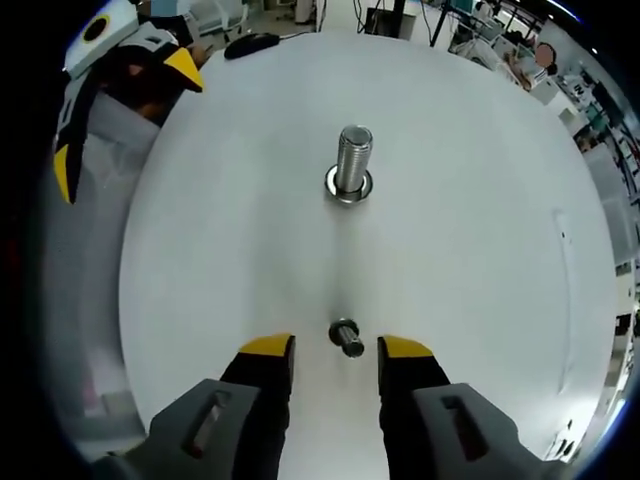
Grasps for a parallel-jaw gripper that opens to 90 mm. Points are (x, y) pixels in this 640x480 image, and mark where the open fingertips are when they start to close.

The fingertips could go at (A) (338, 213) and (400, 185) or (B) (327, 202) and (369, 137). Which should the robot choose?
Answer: B

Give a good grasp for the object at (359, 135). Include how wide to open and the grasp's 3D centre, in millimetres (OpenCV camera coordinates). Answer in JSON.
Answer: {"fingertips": [[319, 178], [380, 156]], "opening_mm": 47, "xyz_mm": [16, -52, 134]}

